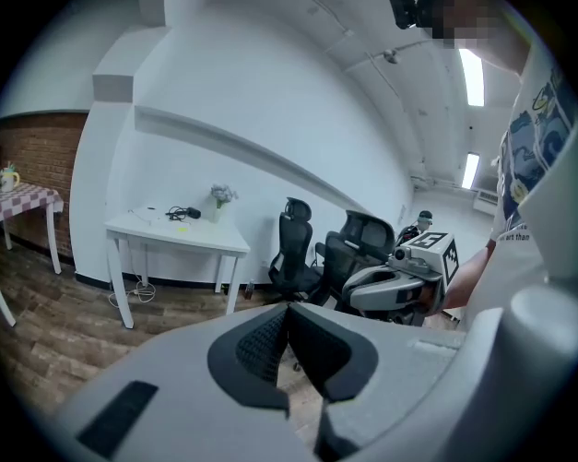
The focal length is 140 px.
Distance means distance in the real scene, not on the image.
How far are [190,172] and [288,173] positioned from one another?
0.979m

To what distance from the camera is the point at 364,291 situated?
0.157m

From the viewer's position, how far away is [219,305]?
1.231 m

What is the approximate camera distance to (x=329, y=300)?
87.1 cm

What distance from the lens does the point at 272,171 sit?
139.1 centimetres

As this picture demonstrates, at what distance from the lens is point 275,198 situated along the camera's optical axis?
1496mm

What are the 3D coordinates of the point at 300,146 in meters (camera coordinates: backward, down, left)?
(-1.295, -0.870, -0.122)

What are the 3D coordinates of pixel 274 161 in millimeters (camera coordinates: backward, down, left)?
(-1373, -728, 155)

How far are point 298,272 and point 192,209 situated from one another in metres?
1.081

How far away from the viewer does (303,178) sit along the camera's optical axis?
5.272ft

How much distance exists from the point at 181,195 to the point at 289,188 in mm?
1088

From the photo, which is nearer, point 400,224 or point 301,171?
point 301,171

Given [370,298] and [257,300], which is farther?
[257,300]

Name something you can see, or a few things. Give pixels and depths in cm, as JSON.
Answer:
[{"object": "table", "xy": [178, 238], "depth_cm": 61.6}]

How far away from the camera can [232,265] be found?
1431 millimetres

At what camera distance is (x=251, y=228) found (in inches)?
56.85

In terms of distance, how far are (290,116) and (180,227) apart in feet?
4.523

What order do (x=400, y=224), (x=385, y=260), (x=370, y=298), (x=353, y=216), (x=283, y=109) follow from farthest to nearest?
(x=400, y=224) → (x=283, y=109) → (x=353, y=216) → (x=385, y=260) → (x=370, y=298)
